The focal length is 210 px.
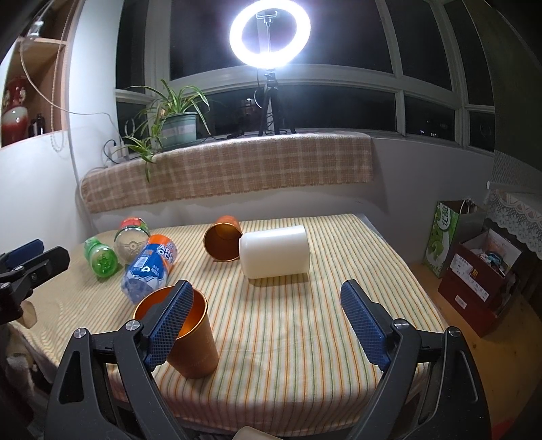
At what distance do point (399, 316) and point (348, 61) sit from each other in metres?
1.39

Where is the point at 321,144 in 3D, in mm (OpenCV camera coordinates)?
(133, -195, 465)

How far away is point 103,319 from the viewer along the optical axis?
0.729 ft

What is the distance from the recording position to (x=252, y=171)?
1.626 feet

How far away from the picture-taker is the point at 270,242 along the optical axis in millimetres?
282

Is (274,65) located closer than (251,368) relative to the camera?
No

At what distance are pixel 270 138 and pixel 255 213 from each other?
0.20 m

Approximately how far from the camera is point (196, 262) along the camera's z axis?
362 millimetres

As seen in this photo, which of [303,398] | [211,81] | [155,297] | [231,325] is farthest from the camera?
[211,81]

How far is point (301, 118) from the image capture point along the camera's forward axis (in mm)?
1118

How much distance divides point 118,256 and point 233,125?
107.3 centimetres

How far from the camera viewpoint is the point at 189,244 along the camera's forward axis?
419 millimetres

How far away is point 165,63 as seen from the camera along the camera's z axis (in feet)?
2.93

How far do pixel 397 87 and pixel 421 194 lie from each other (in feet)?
3.25

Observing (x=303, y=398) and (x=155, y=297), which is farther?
(x=155, y=297)

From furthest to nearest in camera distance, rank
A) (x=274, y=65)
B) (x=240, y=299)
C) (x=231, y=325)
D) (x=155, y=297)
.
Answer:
(x=274, y=65), (x=240, y=299), (x=231, y=325), (x=155, y=297)

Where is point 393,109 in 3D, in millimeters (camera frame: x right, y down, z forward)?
(849, -776, 1049)

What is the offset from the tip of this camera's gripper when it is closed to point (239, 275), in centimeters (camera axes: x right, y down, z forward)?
(-4.5, 4.2, 19.3)

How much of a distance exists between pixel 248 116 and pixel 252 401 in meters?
1.29

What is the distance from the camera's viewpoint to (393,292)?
24.4 cm

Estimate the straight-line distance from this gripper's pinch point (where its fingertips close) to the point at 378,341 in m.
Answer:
0.08

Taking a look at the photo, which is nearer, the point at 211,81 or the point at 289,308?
the point at 289,308

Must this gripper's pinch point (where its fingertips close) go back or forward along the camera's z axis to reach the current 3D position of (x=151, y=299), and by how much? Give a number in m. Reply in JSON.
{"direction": "forward", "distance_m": 0.041}

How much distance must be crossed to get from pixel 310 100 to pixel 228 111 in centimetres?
49.6

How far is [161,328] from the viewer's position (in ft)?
0.23

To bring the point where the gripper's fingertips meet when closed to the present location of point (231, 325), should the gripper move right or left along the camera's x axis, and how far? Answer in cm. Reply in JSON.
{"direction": "left", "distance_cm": 4.5}

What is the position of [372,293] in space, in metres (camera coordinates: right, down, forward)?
(0.145, 0.095, 0.249)
